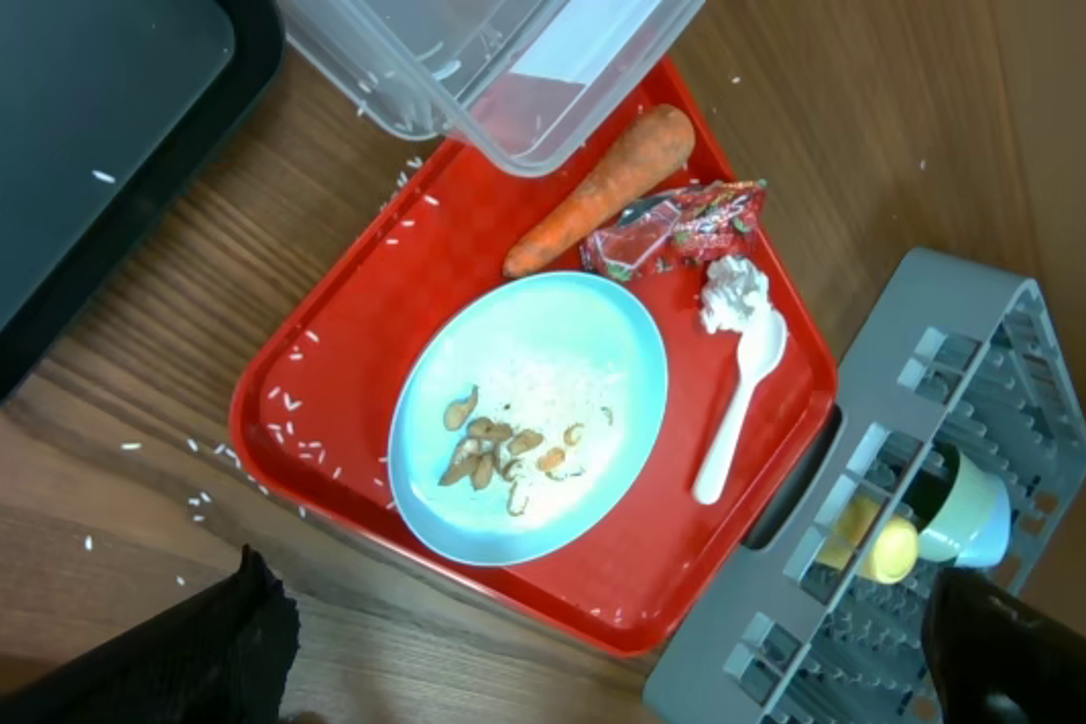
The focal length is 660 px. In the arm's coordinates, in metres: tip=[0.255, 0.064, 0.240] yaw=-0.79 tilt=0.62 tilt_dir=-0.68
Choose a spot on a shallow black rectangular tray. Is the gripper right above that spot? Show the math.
Shallow black rectangular tray: pixel (59, 184)
Going straight down, the gripper lands at: (273, 258)
Gap right in the picture ≈ -0.067 m
Gap up in the picture ≈ 0.036 m
Picture right, in the arm's axes = (cos(yaw), sin(yaw)) = (cos(-0.79), sin(-0.79)) = (0.704, -0.710)
Picture up, in the arm's axes = (-sin(yaw), cos(yaw)) = (0.710, 0.704)
Move = gap right × picture right + gap up × picture up = -0.067 × (0.704, -0.710) + 0.036 × (0.710, 0.704) = (-0.022, 0.073) m
Target = tip + move = (0.255, 0.064) + (-0.022, 0.073) = (0.233, 0.137) m
Length of the move = √((-0.022)² + 0.073²) = 0.076 m
Lined up (within 0.02 m)? 0.076 ≥ 0.02, so no
